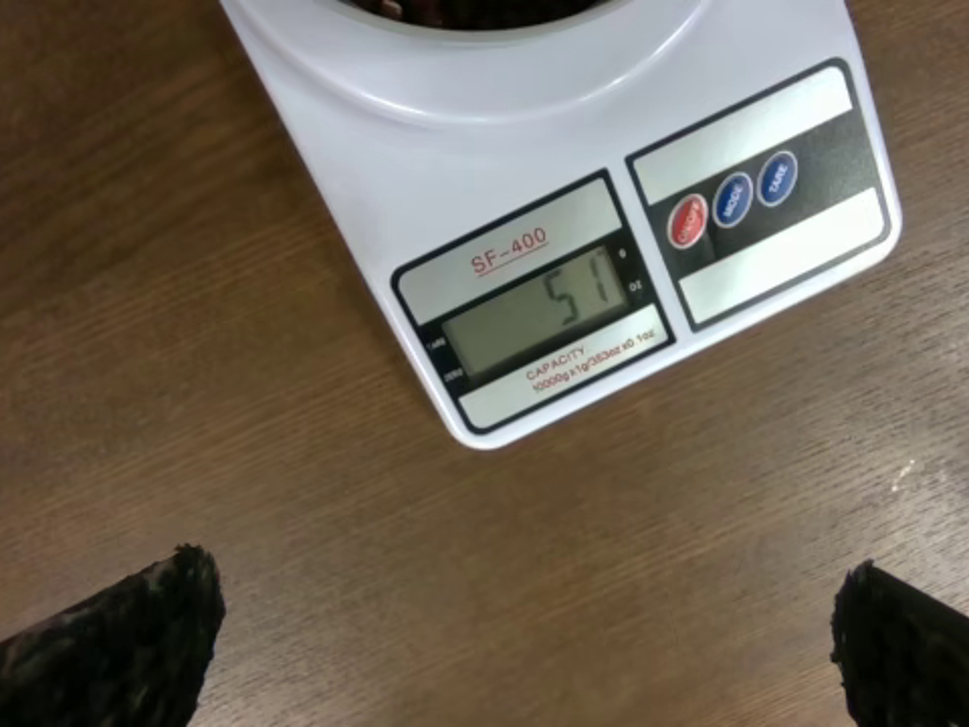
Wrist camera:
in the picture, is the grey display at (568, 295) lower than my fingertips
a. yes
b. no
b. no
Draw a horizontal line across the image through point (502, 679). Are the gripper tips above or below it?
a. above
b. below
a. above
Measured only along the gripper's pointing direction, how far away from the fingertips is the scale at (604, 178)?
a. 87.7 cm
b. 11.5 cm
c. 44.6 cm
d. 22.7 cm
b. 11.5 cm
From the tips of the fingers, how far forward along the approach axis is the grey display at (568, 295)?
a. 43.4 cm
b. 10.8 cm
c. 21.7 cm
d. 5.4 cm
b. 10.8 cm
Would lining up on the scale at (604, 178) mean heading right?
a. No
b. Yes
b. Yes
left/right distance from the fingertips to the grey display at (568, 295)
Right: 0.9 cm
